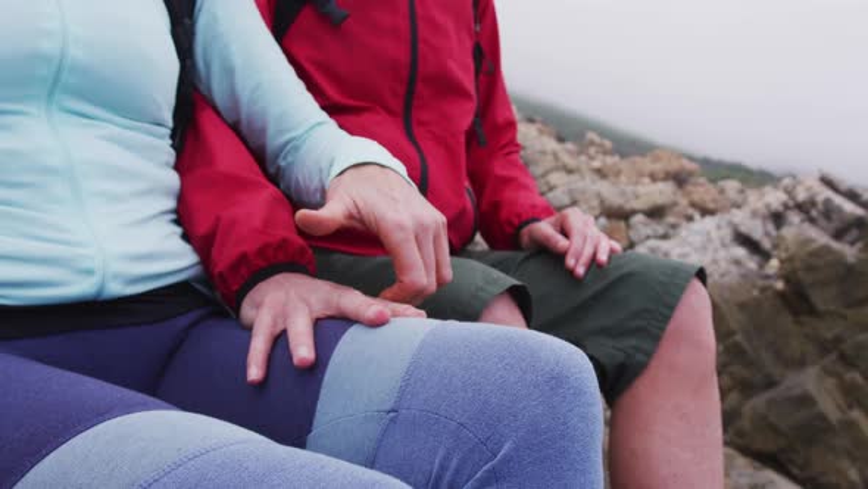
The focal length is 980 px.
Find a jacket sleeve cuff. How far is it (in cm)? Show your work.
Pixel: (367, 158)
Edges: (337, 158), (403, 165)
Span in pixels = √((403 − 337)² + (165 − 158)²) = 66 px
True span ≈ 7.4 cm
Depth = focal length × true span / span in pixels = 980 × 7.4 / 66 = 109.9 cm
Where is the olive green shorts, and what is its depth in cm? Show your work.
Pixel: (550, 299)
Edges: (318, 264), (668, 317)
Span in pixels = √((668 − 318)² + (317 − 264)²) = 354 px
True span ≈ 45.8 cm
Depth = focal length × true span / span in pixels = 980 × 45.8 / 354 = 126.8 cm
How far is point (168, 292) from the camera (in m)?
1.033
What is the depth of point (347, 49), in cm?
132.9
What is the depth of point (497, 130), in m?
1.595
